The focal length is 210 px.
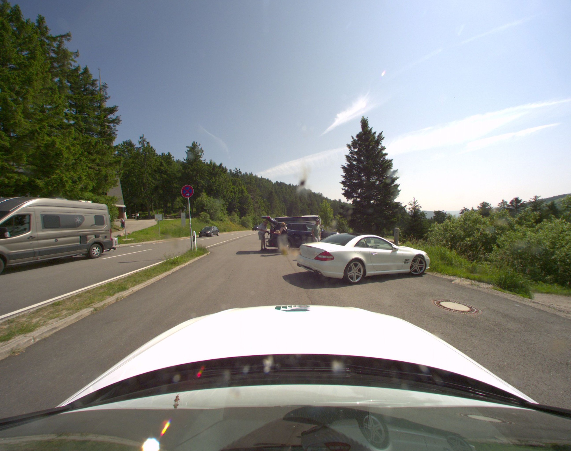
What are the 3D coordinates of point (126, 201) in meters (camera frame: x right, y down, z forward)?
(-43.12, -5.98, 56.62)

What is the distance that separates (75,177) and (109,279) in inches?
851

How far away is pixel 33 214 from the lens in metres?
7.64

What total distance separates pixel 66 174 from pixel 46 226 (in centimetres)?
1490

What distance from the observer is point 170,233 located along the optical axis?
28.7 m

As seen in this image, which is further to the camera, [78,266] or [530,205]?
[530,205]

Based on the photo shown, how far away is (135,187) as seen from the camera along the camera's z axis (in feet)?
183

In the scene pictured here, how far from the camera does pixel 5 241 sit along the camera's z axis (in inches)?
268

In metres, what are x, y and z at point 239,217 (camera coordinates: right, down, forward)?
(-18.20, -2.35, 78.26)

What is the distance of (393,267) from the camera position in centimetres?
624

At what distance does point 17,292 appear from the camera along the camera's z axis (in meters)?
4.91

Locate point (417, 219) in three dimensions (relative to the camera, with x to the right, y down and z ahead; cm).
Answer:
(1666, -67, 2788)

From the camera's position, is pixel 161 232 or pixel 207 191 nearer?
pixel 161 232

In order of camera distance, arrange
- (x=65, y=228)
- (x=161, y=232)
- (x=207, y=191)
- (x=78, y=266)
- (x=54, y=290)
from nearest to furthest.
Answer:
1. (x=54, y=290)
2. (x=78, y=266)
3. (x=65, y=228)
4. (x=161, y=232)
5. (x=207, y=191)

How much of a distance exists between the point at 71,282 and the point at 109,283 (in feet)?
5.45

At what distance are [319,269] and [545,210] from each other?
27.8 metres

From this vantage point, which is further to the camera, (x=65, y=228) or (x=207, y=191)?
(x=207, y=191)

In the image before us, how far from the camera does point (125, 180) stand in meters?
56.2

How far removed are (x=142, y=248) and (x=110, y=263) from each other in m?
6.92

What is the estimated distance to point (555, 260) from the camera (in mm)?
9481

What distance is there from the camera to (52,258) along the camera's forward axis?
26.9 ft

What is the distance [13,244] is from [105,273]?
3.44m

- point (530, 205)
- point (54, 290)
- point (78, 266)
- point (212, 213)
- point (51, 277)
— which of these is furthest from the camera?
point (212, 213)
